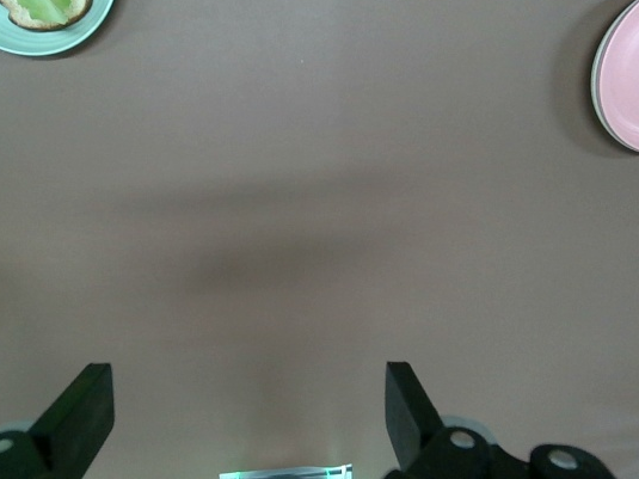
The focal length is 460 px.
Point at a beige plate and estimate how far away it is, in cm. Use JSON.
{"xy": [597, 85], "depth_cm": 53.5}
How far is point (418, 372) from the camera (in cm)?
64.1
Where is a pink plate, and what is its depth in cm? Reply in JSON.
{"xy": [633, 73], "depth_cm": 54.5}
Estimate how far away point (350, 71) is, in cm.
54.1
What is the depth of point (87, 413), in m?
0.131
